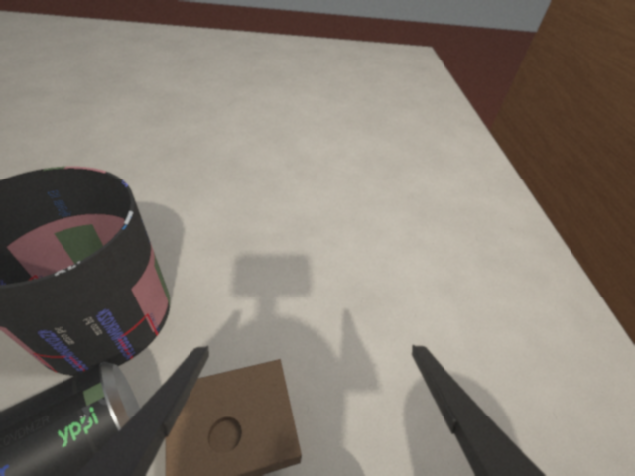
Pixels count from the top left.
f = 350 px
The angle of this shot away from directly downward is 44 degrees.
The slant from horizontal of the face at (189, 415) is 0 degrees.
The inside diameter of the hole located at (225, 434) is 18 millimetres.
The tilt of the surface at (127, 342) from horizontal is 89 degrees.
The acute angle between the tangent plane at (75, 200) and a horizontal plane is 89 degrees.
